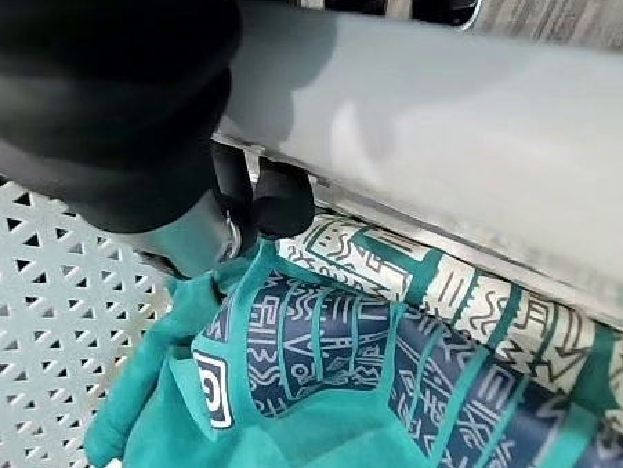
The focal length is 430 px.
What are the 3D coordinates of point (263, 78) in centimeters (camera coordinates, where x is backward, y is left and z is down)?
(-8.6, 1.0, -3.1)

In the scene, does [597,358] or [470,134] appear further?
[597,358]

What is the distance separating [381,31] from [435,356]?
0.09 m

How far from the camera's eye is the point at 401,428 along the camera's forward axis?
131 millimetres

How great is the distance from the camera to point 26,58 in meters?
0.05

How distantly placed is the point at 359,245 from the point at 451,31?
0.07 meters

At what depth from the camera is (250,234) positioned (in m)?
0.11

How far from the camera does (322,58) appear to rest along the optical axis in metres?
0.08

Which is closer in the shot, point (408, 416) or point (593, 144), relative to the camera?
point (593, 144)

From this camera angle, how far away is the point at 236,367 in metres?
0.14

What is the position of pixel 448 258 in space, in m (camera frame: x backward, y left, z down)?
(-0.123, -0.039, 0.007)

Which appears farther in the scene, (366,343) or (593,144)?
(366,343)

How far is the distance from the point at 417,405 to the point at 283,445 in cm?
4.4

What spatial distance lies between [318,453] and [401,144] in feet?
0.33

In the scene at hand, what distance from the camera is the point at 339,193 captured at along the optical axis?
0.392ft

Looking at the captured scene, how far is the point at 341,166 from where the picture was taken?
84 mm

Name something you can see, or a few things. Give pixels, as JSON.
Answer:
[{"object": "teal cloth", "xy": [346, 423]}]

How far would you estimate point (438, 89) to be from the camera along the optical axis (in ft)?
0.24
